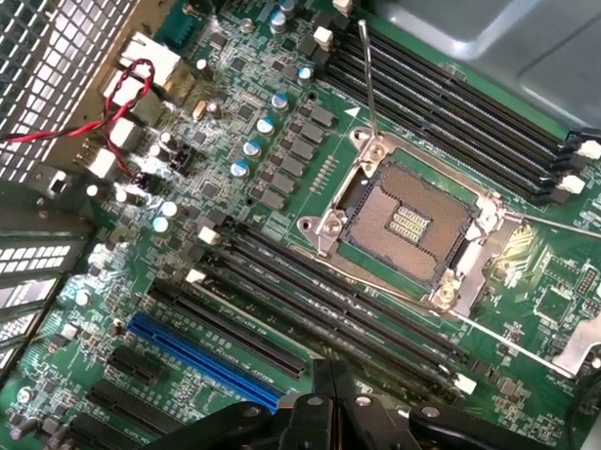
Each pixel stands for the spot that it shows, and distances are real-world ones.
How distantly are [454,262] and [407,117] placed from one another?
0.269ft

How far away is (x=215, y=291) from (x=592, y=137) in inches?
8.29

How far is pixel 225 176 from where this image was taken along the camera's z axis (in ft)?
0.68

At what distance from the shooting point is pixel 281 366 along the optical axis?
0.640 feet

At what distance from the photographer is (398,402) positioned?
0.20m

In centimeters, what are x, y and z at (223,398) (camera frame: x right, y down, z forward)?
(-4.1, 9.3, 20.3)

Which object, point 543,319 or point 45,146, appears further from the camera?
point 543,319

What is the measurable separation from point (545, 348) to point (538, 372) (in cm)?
1.3

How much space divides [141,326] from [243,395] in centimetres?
6.3

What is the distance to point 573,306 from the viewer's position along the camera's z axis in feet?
0.68

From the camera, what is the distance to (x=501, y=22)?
17.5cm

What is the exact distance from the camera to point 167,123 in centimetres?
20.8

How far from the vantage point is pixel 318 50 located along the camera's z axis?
191 mm

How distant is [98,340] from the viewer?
203 mm

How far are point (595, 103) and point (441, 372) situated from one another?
155 millimetres

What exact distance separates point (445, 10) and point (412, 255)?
0.407 ft

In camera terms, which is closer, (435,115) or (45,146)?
(45,146)

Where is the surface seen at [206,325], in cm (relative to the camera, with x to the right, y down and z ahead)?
(-4.7, 5.1, 19.3)

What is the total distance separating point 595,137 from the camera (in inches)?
7.74

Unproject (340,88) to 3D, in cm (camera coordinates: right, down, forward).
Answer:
(2.1, -7.3, 20.7)

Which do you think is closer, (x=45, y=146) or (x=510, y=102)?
(x=45, y=146)
